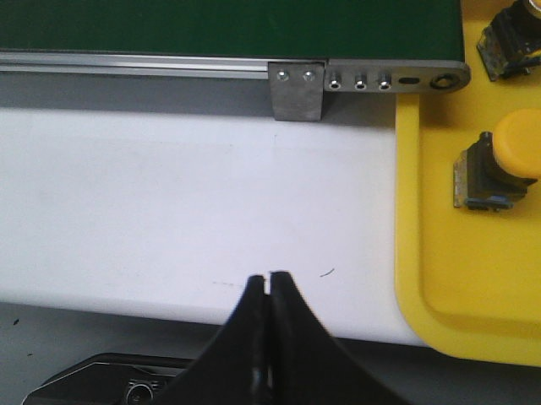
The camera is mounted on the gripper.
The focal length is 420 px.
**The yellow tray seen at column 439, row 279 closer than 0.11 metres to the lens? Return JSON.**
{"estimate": false}

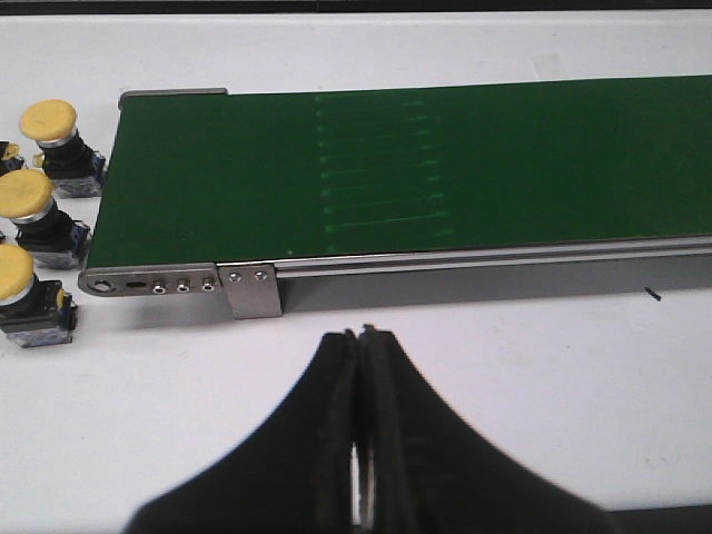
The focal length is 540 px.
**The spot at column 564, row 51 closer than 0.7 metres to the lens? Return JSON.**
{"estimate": true}

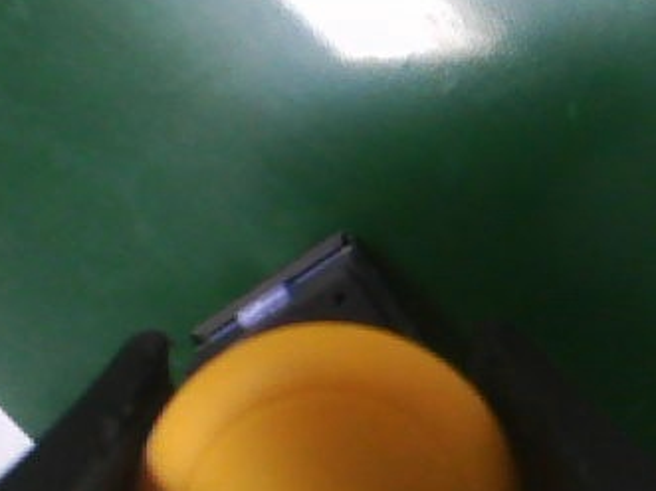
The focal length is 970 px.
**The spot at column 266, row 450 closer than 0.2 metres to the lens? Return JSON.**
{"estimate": true}

